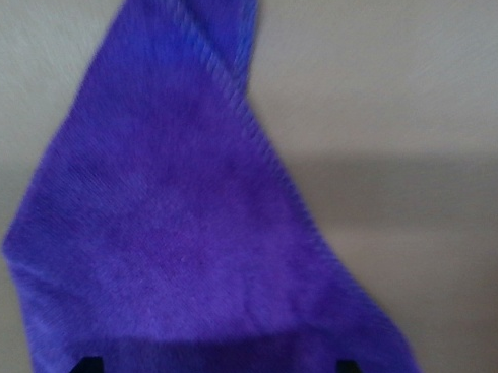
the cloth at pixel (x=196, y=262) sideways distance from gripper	left 0.01 m
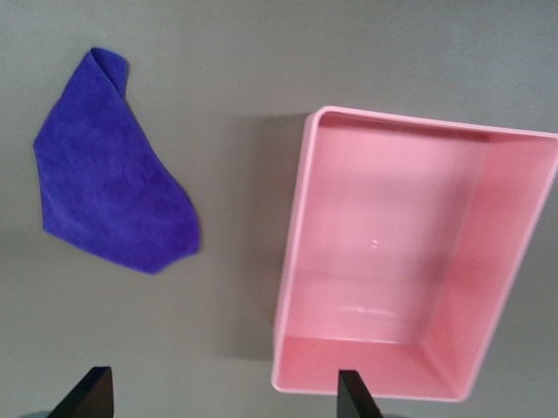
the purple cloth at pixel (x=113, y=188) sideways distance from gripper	left 0.15 m
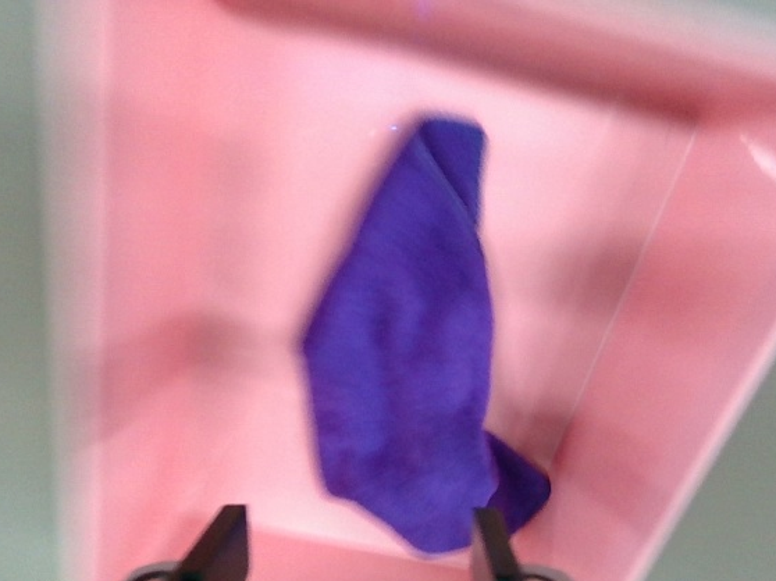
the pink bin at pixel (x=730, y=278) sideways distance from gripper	right 0.14 m
